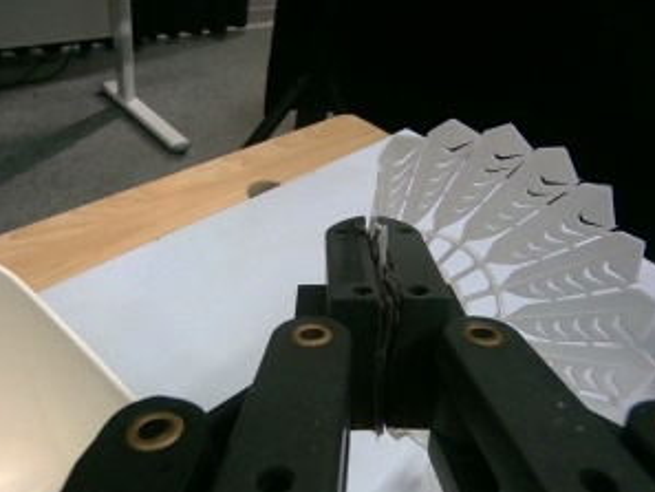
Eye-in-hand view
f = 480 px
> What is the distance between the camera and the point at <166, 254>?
0.399m
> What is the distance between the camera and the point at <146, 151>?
1.595m
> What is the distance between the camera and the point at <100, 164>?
1.493m
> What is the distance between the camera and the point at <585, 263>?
0.152m
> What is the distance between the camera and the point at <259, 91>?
2.092m
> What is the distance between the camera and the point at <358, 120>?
0.707m
